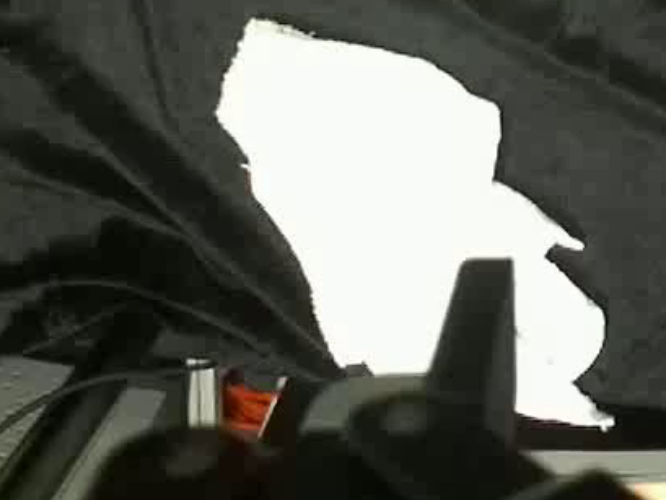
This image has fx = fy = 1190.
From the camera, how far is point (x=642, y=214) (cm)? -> 67.0 centimeters
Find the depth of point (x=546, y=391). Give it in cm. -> 72.9 centimeters
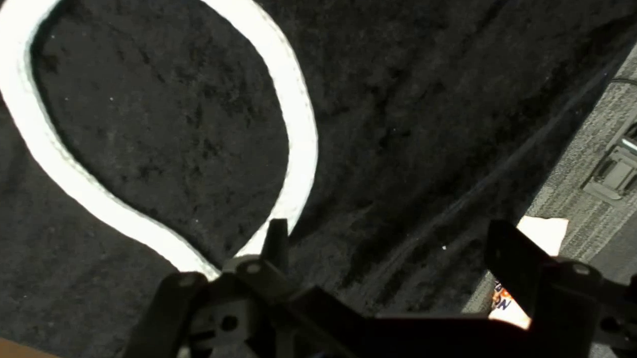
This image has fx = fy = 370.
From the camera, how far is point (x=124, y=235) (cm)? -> 20.6 centimeters
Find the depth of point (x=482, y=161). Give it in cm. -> 18.2 centimeters
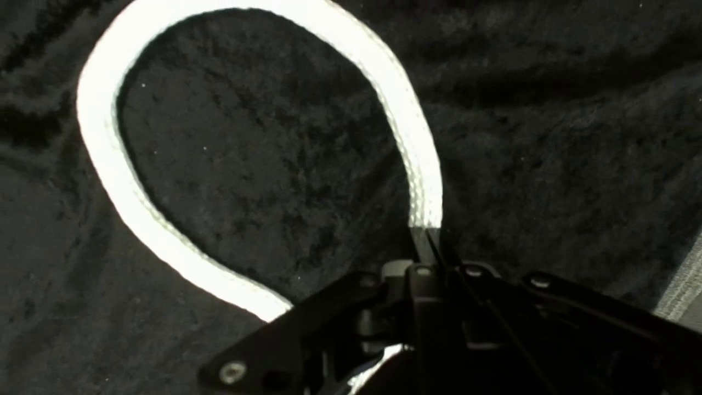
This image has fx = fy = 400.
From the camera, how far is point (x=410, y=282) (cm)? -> 12.2 centimeters
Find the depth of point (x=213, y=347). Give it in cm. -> 20.6 centimeters
